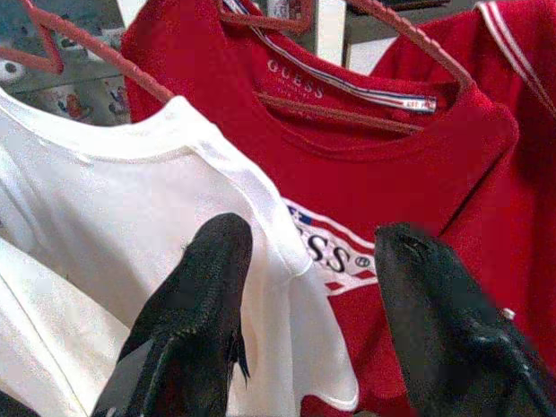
Prompt: Where in the image can you see a red shirt? Don't guess: give "n/a" if it isn't shown.
Response: (388, 170)

Prompt: What's the distance to the white shirt at (128, 217) from the camera position? Round it. Tell me briefly. Don't guess: give "n/a" if it isn't shown.
Response: Maybe 27 cm.

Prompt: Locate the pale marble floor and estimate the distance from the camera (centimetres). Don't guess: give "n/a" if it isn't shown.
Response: n/a

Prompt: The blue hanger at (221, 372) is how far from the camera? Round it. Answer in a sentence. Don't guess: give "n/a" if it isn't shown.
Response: n/a

